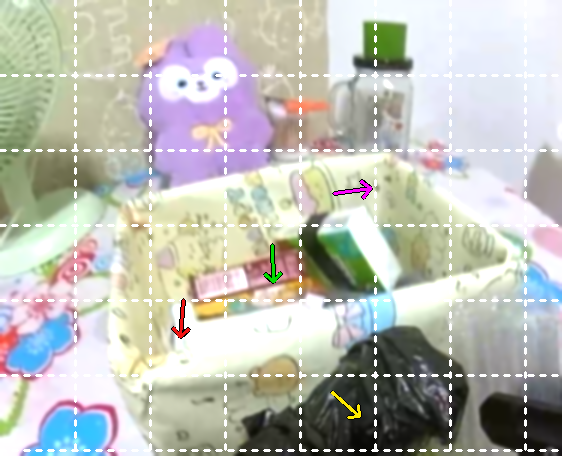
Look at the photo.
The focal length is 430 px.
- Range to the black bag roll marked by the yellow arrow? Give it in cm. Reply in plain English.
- The black bag roll marked by the yellow arrow sits about 11.3cm away.
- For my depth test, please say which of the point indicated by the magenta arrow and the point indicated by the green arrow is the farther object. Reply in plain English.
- The point indicated by the magenta arrow sits farther back.
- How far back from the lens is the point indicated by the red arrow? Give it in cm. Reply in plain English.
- That's 28.1cm.
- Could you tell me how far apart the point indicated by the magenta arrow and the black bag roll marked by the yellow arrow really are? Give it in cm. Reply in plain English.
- My estimate is 21.9cm.
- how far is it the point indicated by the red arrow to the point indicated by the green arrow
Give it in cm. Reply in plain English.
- Roughly 8.0cm.
